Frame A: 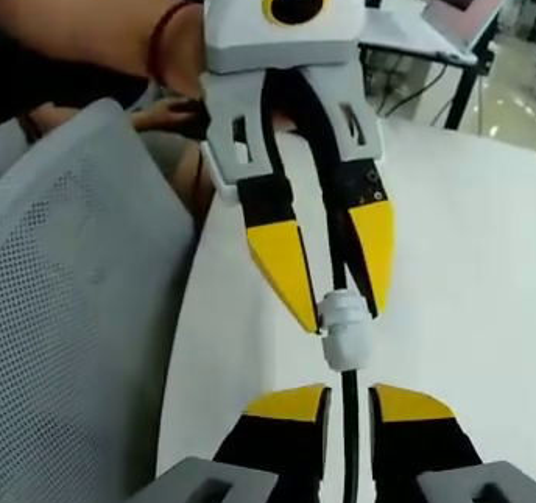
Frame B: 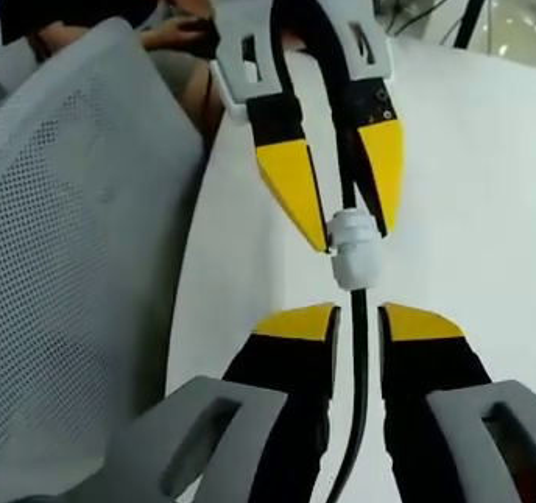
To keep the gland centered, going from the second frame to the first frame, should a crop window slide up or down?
down
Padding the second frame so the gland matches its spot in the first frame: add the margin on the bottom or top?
top
